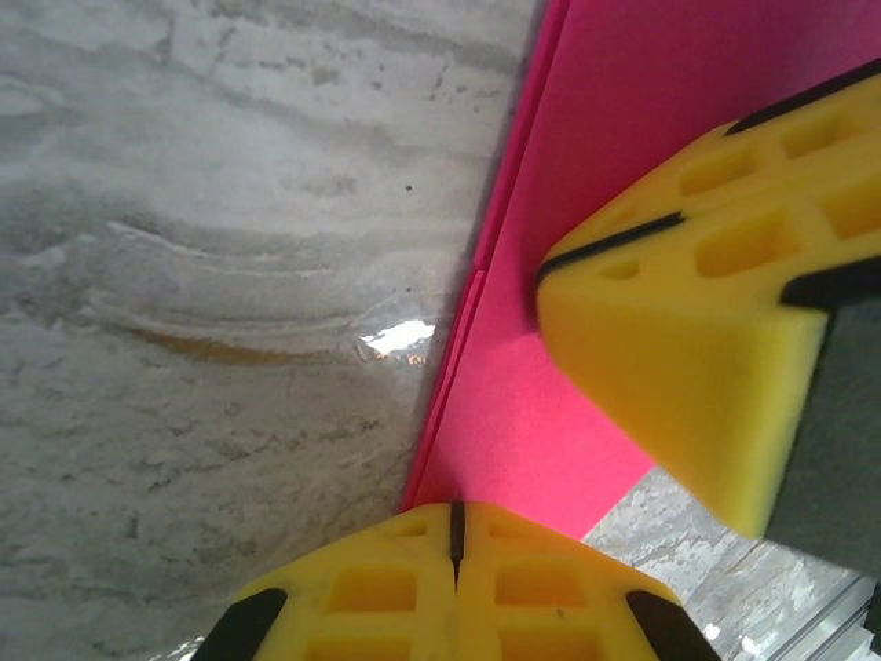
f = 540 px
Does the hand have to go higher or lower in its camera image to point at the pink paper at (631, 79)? up
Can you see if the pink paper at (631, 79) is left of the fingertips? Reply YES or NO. NO
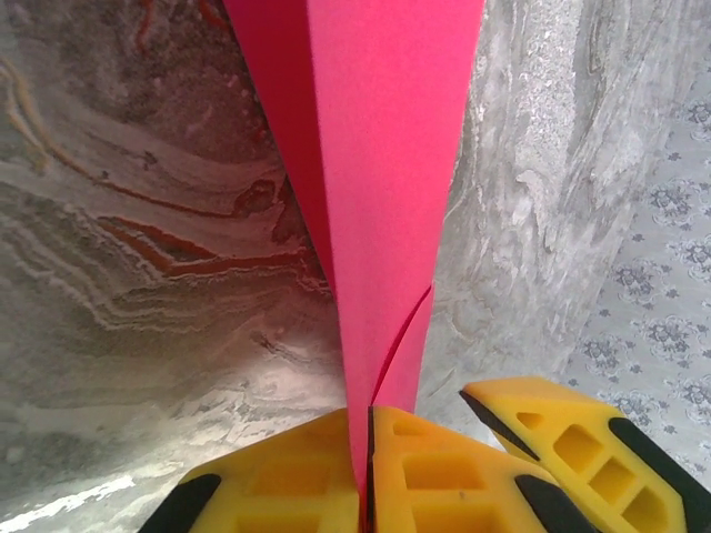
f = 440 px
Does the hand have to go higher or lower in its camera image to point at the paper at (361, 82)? up
